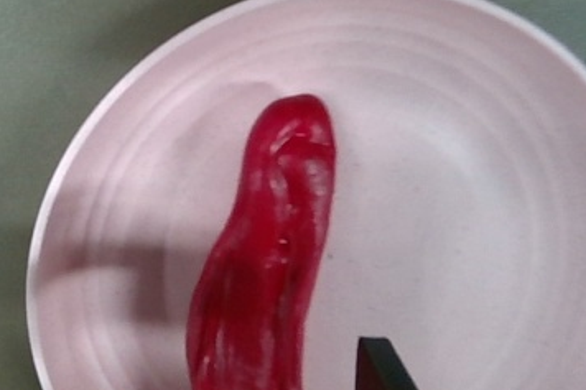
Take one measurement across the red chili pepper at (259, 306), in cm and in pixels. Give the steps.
Physical span: about 3.4 cm
Edge pixels: (191, 302), (306, 310)
Span in pixels = sqrt((306 - 191)^2 + (310 - 302)^2) = 115 px
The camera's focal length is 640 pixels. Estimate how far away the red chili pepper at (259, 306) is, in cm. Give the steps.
Distance from the camera = focal length * physical span / span in pixels = 640 * 3.4 / 115 = 18.9 cm
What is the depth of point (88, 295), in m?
0.209
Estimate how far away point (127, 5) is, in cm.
20.1
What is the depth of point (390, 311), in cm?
22.3
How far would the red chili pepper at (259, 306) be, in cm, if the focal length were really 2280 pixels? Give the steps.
Distance from the camera = focal length * physical span / span in pixels = 2280 * 3.4 / 115 = 67.4 cm
